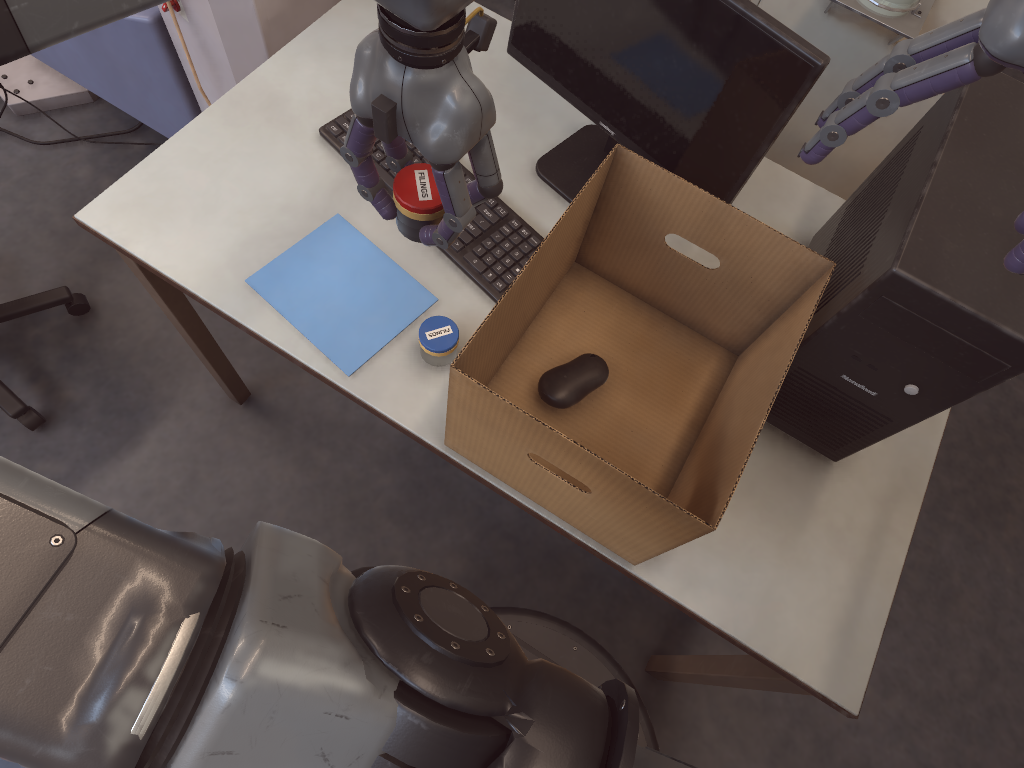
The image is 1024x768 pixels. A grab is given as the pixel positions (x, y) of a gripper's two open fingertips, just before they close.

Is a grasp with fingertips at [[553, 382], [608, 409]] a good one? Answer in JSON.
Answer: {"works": false, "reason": "finger_hits_object"}

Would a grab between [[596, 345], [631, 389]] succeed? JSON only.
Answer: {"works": false, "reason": "misses"}

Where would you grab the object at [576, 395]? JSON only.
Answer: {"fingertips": [[555, 362], [587, 407]]}

